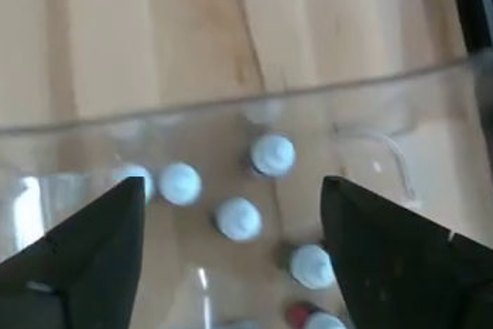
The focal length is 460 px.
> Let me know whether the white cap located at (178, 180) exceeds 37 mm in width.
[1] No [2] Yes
[1]
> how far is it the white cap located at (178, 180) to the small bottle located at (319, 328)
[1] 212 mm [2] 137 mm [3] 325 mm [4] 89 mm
[4]
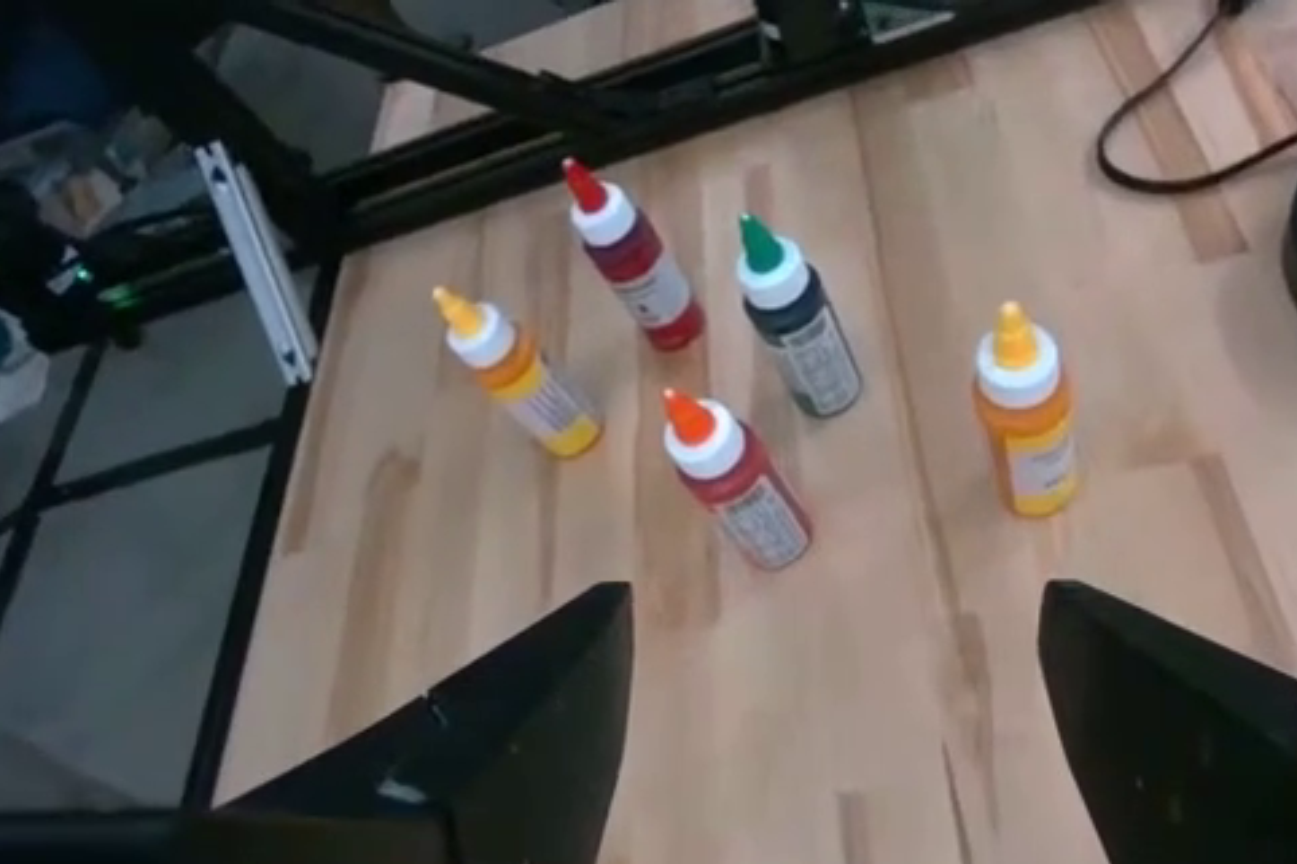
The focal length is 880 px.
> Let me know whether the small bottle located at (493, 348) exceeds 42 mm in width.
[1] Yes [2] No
[2]
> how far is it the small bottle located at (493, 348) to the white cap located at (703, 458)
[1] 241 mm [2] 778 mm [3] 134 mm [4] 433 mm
[3]
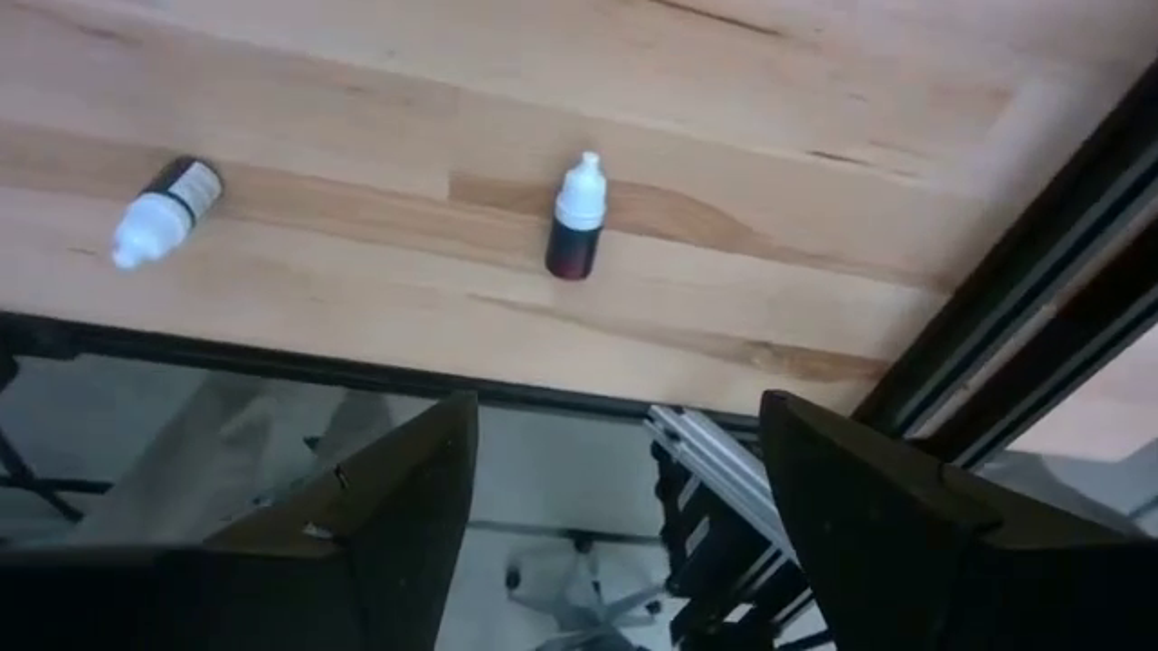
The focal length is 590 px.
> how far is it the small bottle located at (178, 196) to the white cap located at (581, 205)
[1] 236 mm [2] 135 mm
[2]
